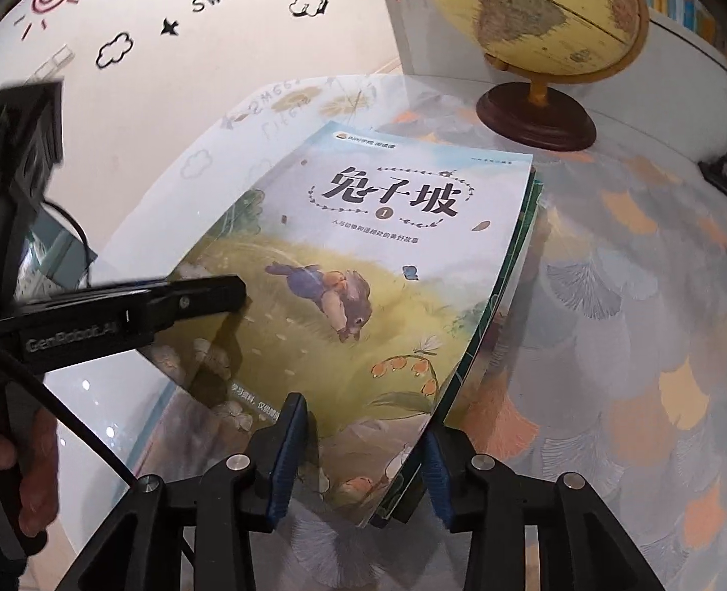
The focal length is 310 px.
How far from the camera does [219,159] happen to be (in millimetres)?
378

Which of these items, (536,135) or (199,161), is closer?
(536,135)

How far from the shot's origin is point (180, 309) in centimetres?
11.7

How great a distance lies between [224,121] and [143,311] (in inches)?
21.03

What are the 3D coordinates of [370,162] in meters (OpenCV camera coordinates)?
(0.005, -0.093, 0.205)

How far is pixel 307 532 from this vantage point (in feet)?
0.418

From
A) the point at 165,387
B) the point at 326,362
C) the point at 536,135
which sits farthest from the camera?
the point at 536,135

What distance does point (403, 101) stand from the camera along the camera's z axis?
0.337 meters

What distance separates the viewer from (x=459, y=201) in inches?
6.51

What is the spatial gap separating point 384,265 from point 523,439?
4.44 inches

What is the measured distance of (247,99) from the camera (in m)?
0.498

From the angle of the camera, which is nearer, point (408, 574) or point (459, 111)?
point (408, 574)

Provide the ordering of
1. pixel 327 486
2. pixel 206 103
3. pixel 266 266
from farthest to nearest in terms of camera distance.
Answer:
pixel 206 103
pixel 266 266
pixel 327 486

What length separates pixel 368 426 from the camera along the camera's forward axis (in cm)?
11.0

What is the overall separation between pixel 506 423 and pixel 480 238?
0.308 ft

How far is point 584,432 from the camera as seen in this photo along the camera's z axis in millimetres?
122

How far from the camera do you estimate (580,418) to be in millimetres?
126

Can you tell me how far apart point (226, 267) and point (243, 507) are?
13.5cm

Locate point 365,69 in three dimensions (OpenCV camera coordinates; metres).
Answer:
(0.022, -1.662, 1.844)

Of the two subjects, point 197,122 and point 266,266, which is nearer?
point 266,266

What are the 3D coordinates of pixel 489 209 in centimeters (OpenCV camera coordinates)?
(6.8, -4.8, 15.6)

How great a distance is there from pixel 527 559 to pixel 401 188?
8.66 inches

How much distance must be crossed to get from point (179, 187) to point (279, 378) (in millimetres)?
382
